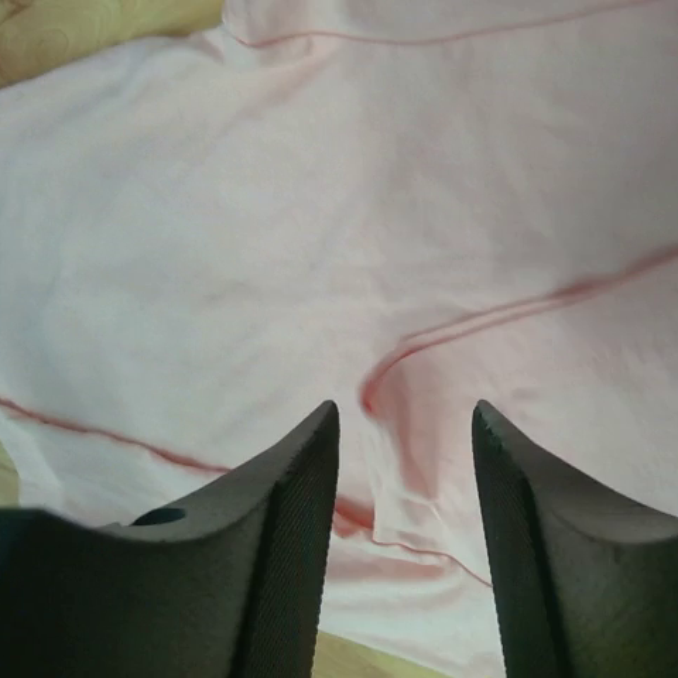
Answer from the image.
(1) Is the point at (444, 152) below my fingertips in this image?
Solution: No.
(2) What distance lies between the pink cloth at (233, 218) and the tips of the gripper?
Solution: It's 13.6 centimeters.
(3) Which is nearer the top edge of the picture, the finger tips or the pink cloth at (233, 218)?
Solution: The pink cloth at (233, 218) is nearer the top of the picture than the finger tips.
